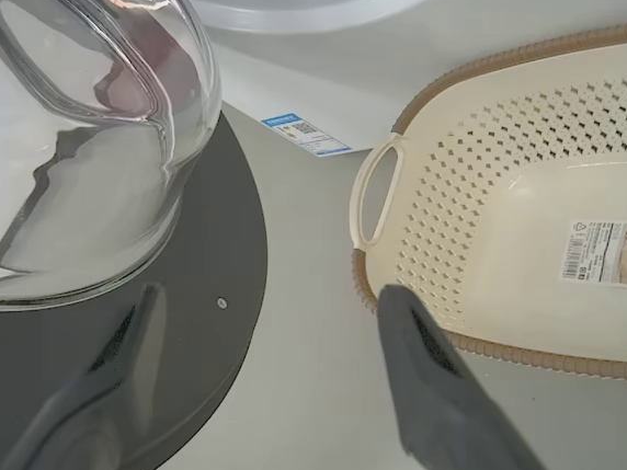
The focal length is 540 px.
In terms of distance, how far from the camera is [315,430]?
62.7 cm

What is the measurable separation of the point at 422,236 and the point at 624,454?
234 millimetres

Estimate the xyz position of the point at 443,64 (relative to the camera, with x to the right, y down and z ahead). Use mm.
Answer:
(108, -146, 480)

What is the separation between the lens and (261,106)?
64.6cm

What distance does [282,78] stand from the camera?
0.569 m

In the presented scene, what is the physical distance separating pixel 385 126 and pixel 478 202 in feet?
0.439

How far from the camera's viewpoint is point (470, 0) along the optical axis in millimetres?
401

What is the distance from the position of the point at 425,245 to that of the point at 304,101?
21.3 centimetres

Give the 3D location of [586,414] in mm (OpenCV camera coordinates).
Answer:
(215, 143, 446)

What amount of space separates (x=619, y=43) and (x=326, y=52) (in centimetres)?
23.0

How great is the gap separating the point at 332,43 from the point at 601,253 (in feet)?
0.960

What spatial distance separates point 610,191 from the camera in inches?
19.47

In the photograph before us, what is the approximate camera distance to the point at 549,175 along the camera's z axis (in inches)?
21.17

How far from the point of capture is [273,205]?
83.6 centimetres

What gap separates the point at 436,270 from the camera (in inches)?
21.03

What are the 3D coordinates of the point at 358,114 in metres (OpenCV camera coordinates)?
(0.046, -0.132, 0.608)

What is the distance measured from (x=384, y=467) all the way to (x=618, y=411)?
8.82 inches

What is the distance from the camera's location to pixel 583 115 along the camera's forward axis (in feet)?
1.553
